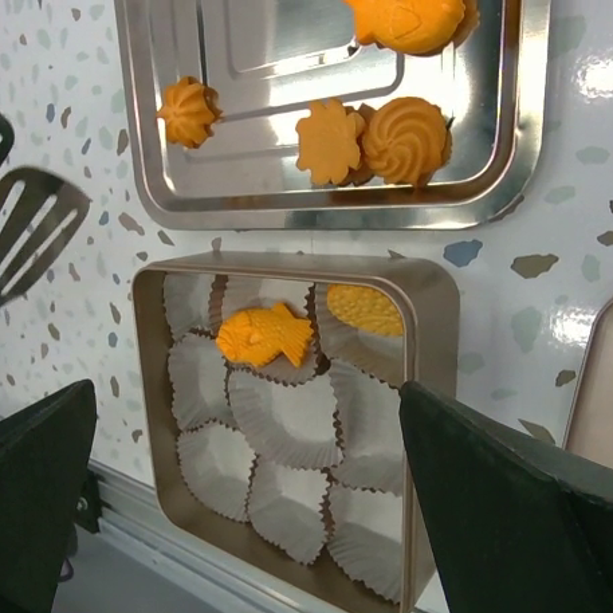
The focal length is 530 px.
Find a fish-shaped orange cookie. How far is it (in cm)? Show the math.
Location: (267, 337)
Endpoints: (264, 307), (264, 365)
Apparent span = 365 - 307 = 58 px
Physical span ≈ 3.5 cm
Depth = focal length * physical span / apparent span = 530 * 3.5 / 58 = 32.0 cm
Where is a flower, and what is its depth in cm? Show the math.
Location: (331, 141)
Endpoints: (329, 99), (332, 184)
Apparent span = sqrt((332 - 329)^2 + (184 - 99)^2) = 85 px
Physical span ≈ 4.1 cm
Depth = focal length * physical span / apparent span = 530 * 4.1 / 85 = 25.6 cm
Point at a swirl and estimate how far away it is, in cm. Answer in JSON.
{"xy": [409, 138], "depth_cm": 24.3}
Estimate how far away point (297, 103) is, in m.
0.291
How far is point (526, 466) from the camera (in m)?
0.085
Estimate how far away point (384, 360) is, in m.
0.279
